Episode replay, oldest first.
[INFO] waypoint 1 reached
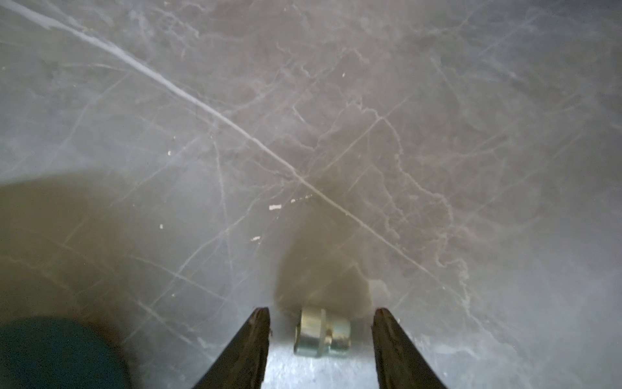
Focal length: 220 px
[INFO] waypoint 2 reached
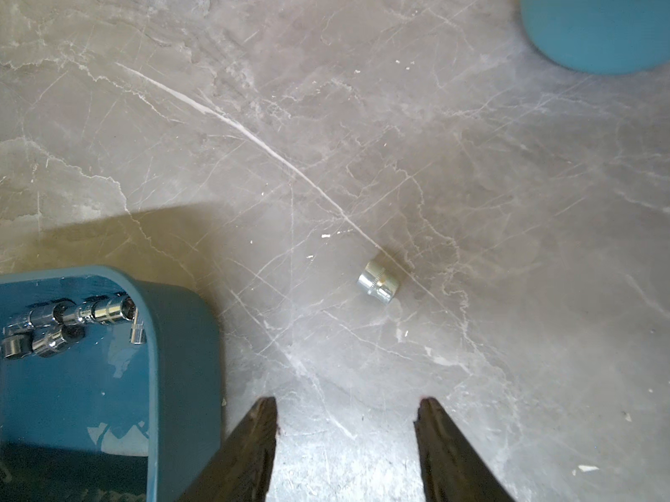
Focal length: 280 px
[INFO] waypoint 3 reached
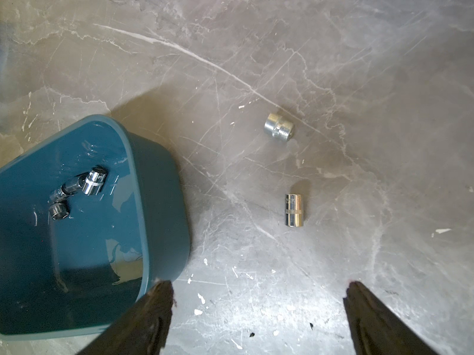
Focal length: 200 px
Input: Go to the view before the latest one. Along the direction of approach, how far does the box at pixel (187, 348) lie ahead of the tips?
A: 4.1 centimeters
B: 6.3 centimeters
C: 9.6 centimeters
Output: B
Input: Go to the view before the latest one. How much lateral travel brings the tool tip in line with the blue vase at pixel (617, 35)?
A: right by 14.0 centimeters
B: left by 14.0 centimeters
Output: A
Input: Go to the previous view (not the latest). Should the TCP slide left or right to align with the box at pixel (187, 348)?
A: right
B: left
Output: B
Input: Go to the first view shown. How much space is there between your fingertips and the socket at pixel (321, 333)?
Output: 1.7 centimeters
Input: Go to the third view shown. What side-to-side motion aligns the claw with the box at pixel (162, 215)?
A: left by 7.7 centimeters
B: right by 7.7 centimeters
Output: A
